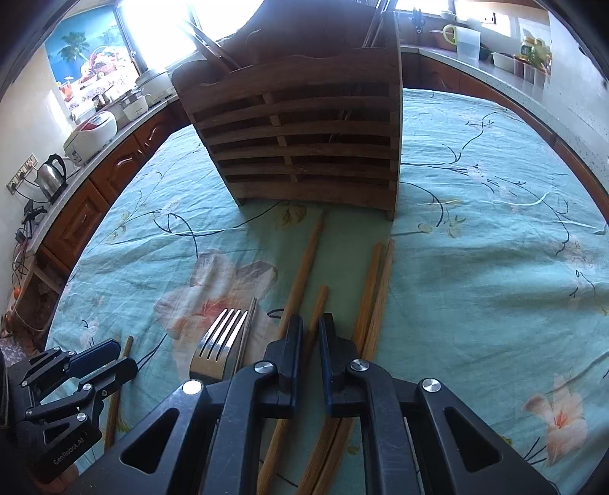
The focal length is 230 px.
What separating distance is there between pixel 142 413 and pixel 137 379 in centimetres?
2.6

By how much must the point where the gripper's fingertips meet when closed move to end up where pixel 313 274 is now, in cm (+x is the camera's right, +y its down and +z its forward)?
(0.2, -2.8, 1.1)

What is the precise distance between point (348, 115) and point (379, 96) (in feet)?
0.067

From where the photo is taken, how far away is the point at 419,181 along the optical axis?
0.558 ft

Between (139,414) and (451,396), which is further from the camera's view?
(139,414)

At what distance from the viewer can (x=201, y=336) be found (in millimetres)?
130

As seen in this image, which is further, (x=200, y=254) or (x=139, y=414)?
(x=200, y=254)

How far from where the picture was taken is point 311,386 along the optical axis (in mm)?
103

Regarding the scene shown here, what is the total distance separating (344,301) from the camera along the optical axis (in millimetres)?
127

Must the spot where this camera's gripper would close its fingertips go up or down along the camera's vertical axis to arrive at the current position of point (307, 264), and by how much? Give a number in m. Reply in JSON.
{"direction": "up", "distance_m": 0.035}

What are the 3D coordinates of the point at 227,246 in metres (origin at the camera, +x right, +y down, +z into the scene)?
(-0.061, -0.011, 0.169)

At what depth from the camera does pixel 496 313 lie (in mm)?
99

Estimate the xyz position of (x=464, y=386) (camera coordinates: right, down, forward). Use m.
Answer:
(0.077, 0.062, 0.085)

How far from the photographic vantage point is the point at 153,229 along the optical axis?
0.209 meters

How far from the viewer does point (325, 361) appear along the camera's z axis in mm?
85

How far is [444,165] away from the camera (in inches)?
6.94

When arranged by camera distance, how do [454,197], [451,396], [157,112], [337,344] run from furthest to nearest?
[157,112] → [454,197] → [337,344] → [451,396]

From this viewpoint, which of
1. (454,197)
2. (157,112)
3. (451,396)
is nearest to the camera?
(451,396)

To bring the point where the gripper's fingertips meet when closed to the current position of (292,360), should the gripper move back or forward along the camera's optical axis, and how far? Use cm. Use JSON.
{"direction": "back", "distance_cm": 4.1}

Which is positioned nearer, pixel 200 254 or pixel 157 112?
pixel 200 254

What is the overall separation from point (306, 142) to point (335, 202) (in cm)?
5.6

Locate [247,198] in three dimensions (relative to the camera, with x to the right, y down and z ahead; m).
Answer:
(-0.054, -0.055, 0.198)

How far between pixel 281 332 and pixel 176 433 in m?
0.081

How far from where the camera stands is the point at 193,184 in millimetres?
241

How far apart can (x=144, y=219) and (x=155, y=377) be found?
0.192 metres

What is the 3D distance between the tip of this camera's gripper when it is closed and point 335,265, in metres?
0.039

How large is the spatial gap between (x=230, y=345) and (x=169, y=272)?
96 millimetres
